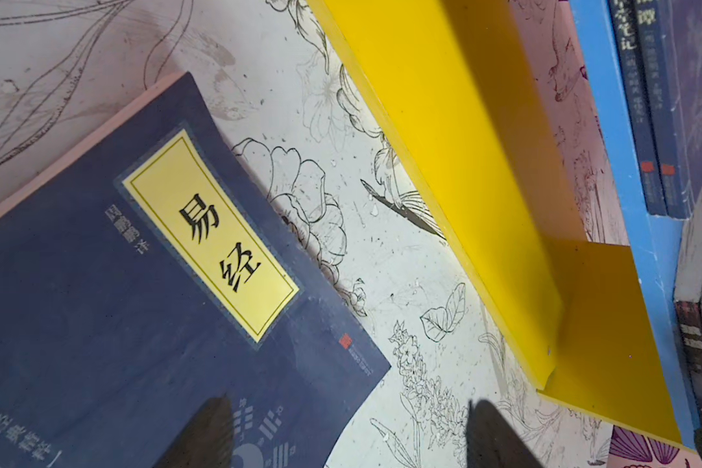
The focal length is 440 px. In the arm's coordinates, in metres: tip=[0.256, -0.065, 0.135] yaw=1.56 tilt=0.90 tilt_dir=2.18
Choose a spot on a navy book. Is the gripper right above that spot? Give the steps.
Navy book: pixel (132, 293)
Going straight down, the gripper lands at: (150, 324)
Error right in the picture ≈ -0.006 m
Error up in the picture ≈ 0.012 m
Picture right, in the arm's axes = (cos(yaw), sin(yaw)) = (cos(1.56), sin(1.56)) = (0.011, 1.000)
Picture up, in the arm's axes = (-sin(yaw), cos(yaw)) = (-1.000, 0.011)
Move = error right * picture right + error up * picture up = -0.006 * (0.011, 1.000) + 0.012 * (-1.000, 0.011) = (-0.012, -0.006) m
New position = tip + move = (0.256, -0.065) + (-0.012, -0.006) = (0.244, -0.071) m
Length of the move = sqrt((-0.012)^2 + (-0.006)^2) = 0.013 m
Lined up (within 0.02 m)? 0.013 < 0.02, so yes
